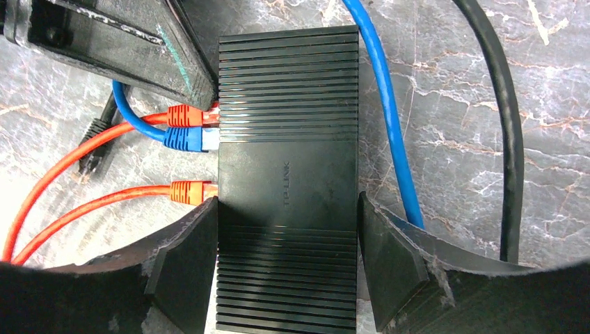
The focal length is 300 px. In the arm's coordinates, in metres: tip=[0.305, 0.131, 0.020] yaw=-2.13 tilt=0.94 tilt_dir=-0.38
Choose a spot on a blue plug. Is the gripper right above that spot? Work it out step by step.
Blue plug: pixel (186, 139)
Going straight down, the gripper lands at: (290, 201)
Error right in the picture ≈ -0.052 m
Error up in the picture ≈ 0.031 m
Picture right, in the arm's axes = (cos(yaw), sin(yaw)) = (cos(-2.13), sin(-2.13)) = (-0.531, -0.848)
Picture up, in the arm's axes = (-sin(yaw), cos(yaw)) = (0.848, -0.531)
Move = error right × picture right + error up × picture up = -0.052 × (-0.531, -0.848) + 0.031 × (0.848, -0.531) = (0.054, 0.028) m
Target = tip + move = (0.305, 0.131) + (0.054, 0.028) = (0.359, 0.159) m
Distance to move = √(0.054² + 0.028²) = 0.061 m
Lined up (within 0.02 m)? 0.061 ≥ 0.02, so no
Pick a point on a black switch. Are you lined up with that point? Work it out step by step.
Black switch: pixel (287, 174)
Going straight down, the gripper lands at: (290, 201)
Error right in the picture ≈ 0.002 m
Error up in the picture ≈ 0.013 m
Picture right, in the arm's axes = (cos(yaw), sin(yaw)) = (cos(-2.13), sin(-2.13)) = (-0.531, -0.848)
Picture up, in the arm's axes = (-sin(yaw), cos(yaw)) = (0.848, -0.531)
Move = error right × picture right + error up × picture up = 0.002 × (-0.531, -0.848) + 0.013 × (0.848, -0.531) = (0.010, -0.009) m
Target = tip + move = (0.305, 0.131) + (0.010, -0.009) = (0.315, 0.122) m
Distance to move = √(0.010² + (-0.009)²) = 0.013 m
Lined up (within 0.02 m)? 0.013 < 0.02, so yes
